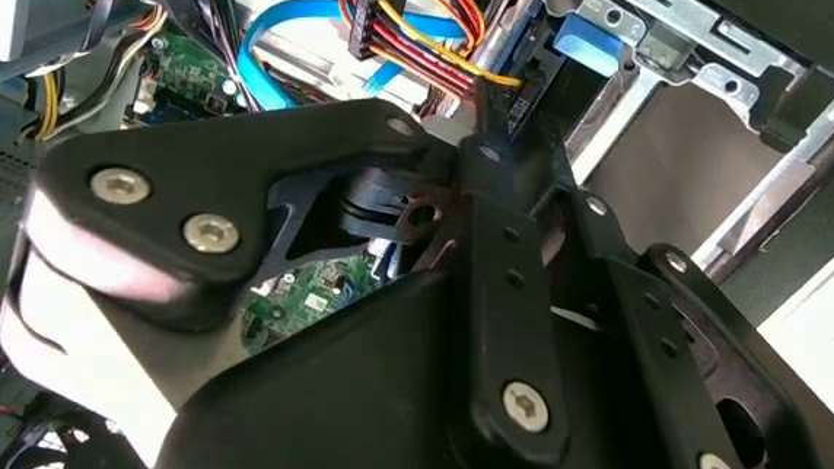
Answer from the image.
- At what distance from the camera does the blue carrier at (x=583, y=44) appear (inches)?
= 5.5
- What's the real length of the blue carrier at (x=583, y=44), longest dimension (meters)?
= 0.016
